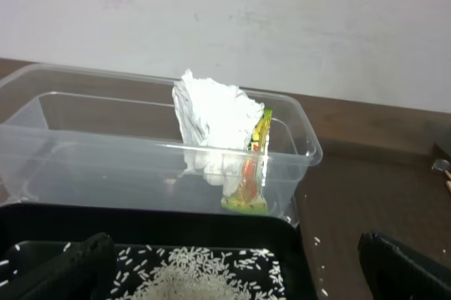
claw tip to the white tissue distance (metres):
0.232
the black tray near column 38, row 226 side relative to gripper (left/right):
left
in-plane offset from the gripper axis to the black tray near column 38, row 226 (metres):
0.176 to the left, 0.095 down
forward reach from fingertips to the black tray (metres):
0.115
